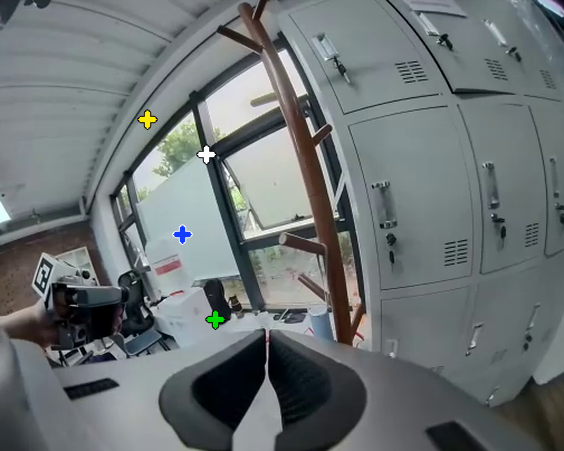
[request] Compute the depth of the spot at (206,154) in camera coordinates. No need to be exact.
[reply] 138 cm
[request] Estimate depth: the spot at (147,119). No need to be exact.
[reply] 137 cm
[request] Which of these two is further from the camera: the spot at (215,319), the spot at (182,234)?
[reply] the spot at (182,234)
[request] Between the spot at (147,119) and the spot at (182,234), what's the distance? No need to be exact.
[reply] 136 cm
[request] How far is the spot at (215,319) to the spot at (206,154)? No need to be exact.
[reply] 149 cm
